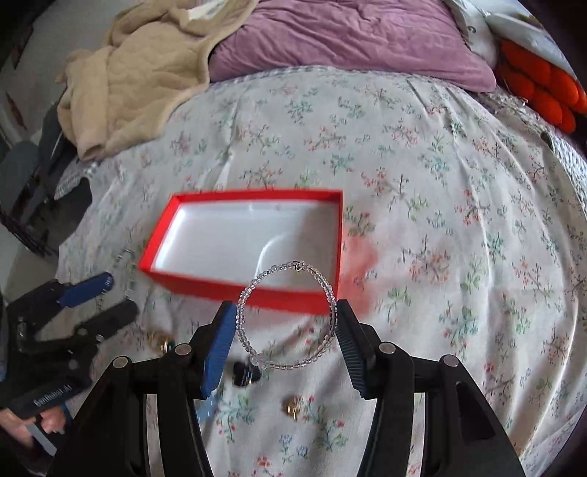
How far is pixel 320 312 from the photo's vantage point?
0.590 ft

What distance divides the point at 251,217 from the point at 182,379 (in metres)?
0.167

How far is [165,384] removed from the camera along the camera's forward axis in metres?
0.056

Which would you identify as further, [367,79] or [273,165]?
[367,79]

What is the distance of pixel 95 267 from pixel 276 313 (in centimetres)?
32.3

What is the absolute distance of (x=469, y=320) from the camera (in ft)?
0.480

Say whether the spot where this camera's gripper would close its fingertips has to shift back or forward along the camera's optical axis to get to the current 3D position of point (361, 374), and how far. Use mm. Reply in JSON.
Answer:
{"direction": "back", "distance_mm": 60}

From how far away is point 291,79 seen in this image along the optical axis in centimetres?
34.7

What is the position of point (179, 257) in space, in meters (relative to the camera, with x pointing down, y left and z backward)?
(0.009, 0.105, -0.203)

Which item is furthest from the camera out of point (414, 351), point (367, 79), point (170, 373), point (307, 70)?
point (307, 70)

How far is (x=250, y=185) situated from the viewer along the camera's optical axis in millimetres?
276

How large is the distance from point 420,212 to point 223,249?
206 millimetres

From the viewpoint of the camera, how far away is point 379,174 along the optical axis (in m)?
0.242

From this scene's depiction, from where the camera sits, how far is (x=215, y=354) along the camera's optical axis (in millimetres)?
79

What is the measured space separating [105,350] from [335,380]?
0.896 feet

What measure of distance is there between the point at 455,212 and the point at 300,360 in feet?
0.735

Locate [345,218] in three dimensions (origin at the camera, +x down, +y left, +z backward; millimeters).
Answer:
(-32, -61, -231)

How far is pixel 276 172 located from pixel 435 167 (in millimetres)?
210

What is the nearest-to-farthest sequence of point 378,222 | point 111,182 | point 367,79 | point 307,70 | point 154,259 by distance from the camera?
point 154,259, point 378,222, point 367,79, point 307,70, point 111,182

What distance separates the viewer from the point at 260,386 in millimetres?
165

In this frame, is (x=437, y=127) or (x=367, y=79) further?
(x=367, y=79)

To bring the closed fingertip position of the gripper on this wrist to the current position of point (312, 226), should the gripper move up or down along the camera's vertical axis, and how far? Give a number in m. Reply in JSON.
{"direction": "up", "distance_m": 0.054}

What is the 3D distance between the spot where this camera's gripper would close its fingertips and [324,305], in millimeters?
39

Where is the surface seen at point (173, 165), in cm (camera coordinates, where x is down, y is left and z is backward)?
(-14.6, 20.1, -34.3)

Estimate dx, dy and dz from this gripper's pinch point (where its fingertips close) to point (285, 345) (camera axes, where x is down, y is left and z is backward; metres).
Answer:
(0.045, 0.003, -0.048)

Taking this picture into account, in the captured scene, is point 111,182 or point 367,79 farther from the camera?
point 111,182

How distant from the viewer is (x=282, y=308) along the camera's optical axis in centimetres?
18.4
